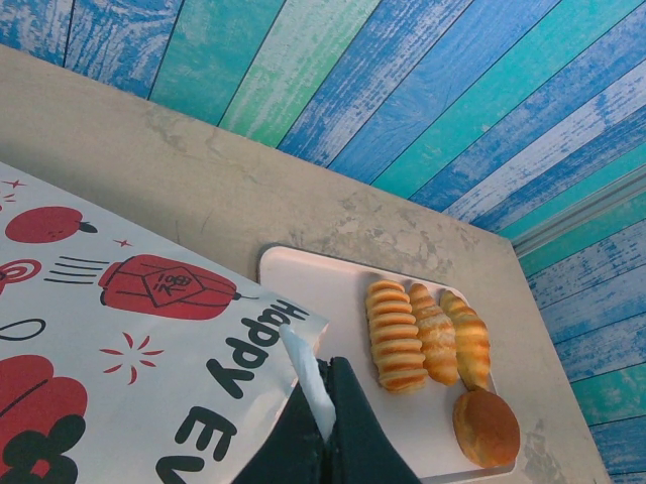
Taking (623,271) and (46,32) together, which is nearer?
(46,32)

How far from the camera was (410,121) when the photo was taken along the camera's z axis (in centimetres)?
60.1

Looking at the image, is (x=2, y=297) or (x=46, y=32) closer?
(x=2, y=297)

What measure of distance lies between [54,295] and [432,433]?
0.454 m

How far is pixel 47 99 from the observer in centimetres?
41.2

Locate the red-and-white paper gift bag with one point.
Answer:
[122, 402]

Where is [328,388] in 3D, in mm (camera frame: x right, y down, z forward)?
(1, 29, 77)

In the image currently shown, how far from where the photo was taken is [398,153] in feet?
2.147

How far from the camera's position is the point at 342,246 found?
56.4 cm

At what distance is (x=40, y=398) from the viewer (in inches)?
5.23

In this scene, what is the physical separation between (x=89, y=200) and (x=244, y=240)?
0.541 feet

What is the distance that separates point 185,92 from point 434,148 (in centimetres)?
39.4

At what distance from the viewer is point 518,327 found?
73.4 cm

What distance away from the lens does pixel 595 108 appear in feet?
2.043

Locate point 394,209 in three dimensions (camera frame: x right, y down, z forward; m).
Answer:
(0.121, -0.058, 0.690)

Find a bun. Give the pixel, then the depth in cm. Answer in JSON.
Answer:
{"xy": [487, 428], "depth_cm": 48.2}

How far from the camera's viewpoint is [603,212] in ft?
2.657

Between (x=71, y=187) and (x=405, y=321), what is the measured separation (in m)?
0.398

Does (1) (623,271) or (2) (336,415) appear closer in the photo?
(2) (336,415)

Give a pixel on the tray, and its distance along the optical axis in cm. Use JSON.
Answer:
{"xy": [303, 277], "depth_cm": 48.7}
